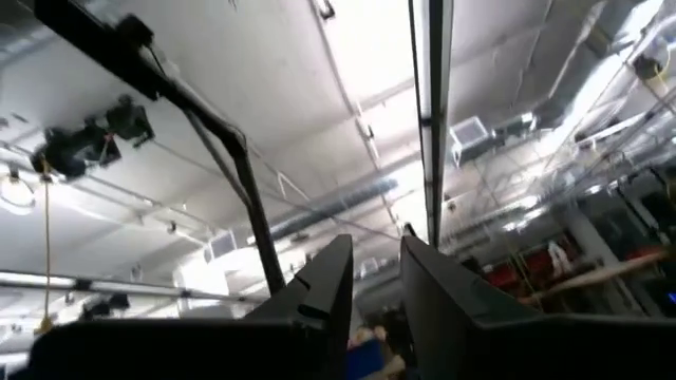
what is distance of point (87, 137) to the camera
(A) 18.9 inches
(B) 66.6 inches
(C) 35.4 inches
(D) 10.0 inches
B
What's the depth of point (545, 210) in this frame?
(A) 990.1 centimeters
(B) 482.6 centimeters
B
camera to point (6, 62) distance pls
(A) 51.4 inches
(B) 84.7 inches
A
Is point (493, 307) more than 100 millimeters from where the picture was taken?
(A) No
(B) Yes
A
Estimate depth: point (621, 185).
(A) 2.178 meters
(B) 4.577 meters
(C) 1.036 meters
B
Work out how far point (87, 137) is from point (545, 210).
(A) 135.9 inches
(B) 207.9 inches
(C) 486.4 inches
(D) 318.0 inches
B
